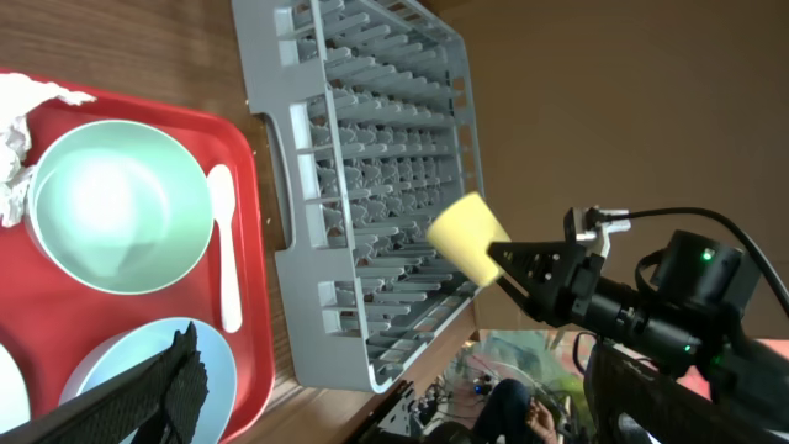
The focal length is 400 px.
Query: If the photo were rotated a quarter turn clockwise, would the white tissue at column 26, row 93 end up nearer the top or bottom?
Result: Top.
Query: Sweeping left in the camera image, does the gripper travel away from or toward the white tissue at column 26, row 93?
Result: Toward.
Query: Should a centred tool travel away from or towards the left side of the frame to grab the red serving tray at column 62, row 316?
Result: Towards.
